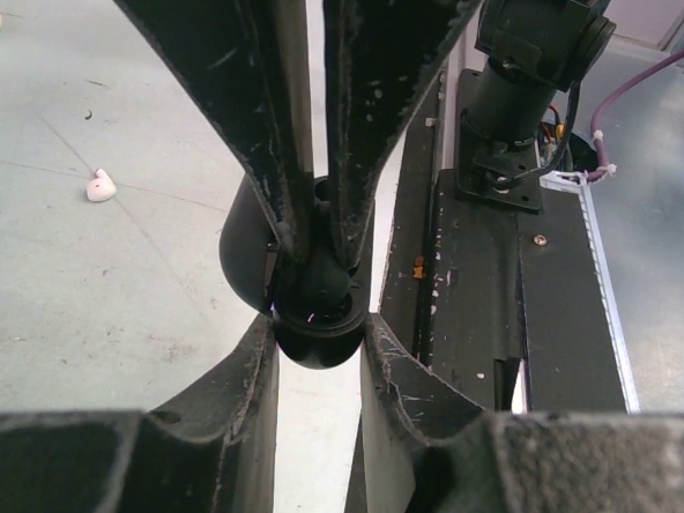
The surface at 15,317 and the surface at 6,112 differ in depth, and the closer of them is the surface at 15,317.
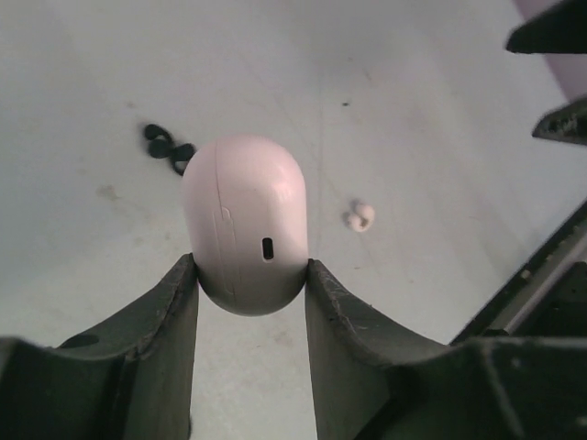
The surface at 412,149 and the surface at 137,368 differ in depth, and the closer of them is the surface at 137,368.
